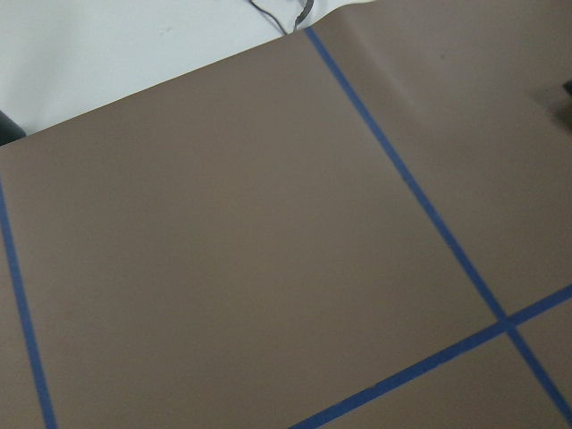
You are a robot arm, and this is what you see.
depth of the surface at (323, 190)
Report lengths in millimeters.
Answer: 427 mm
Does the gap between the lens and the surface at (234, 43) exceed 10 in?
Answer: yes
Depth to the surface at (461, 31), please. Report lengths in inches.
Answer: 19.4 in
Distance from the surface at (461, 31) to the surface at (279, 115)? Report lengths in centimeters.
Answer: 24.3 cm
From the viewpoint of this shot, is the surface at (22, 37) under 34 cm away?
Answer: no
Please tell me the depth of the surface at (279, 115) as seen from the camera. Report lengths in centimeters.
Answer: 46.5 cm
